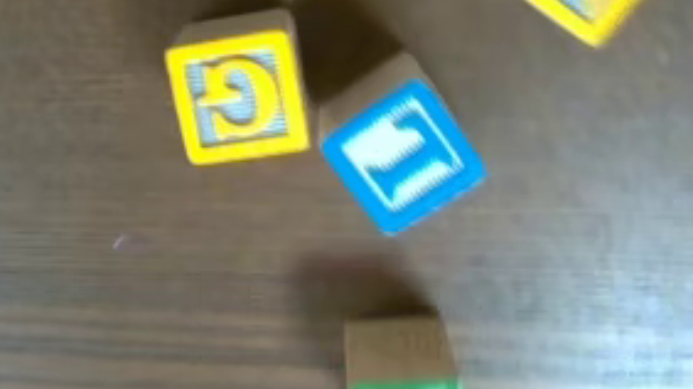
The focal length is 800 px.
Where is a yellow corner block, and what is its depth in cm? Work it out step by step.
Location: (234, 72)
Edge pixels: (177, 108), (300, 88)
Span in pixels = √((300 - 177)² + (108 - 88)²) = 125 px
Physical span ≈ 3.0 cm
Depth = focal length × physical span / span in pixels = 800 × 3.0 / 125 = 19.2 cm
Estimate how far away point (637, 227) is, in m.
0.228
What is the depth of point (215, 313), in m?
0.243
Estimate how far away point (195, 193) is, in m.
0.233
